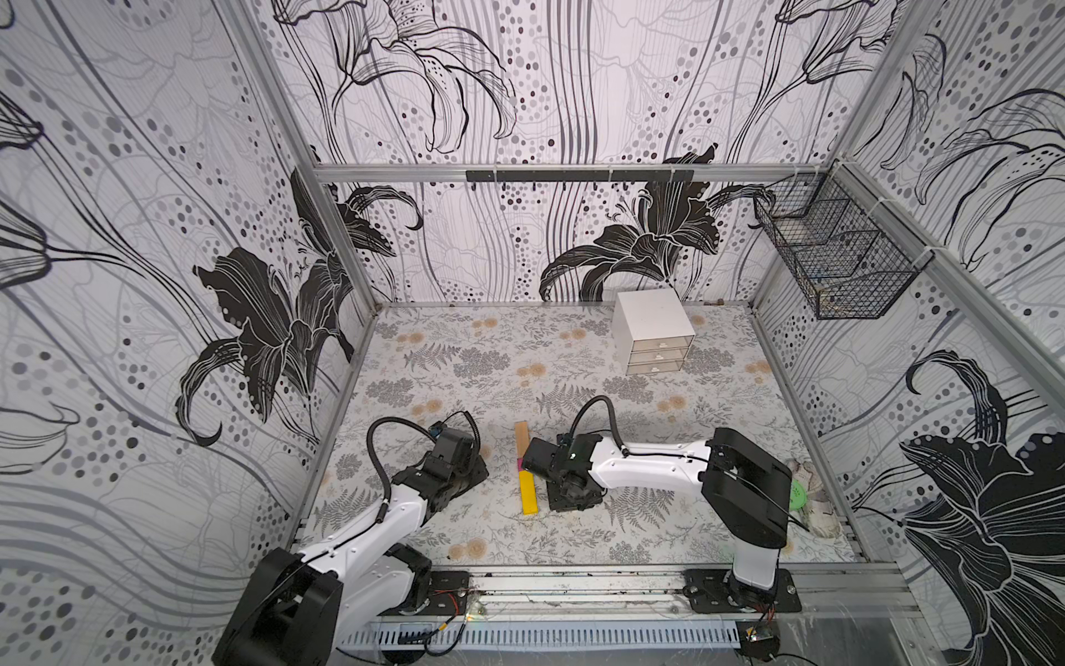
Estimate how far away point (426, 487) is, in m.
0.62
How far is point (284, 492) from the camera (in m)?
0.87
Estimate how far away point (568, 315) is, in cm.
121.8
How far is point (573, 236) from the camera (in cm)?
110.4
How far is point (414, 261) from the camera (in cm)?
115.5
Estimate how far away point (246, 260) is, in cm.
74.8
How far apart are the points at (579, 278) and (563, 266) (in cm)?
7.0
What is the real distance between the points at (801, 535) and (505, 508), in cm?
60.3
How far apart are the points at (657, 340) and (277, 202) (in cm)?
89.9
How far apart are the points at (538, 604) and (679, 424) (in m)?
0.50
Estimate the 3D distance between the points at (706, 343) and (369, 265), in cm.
98.1
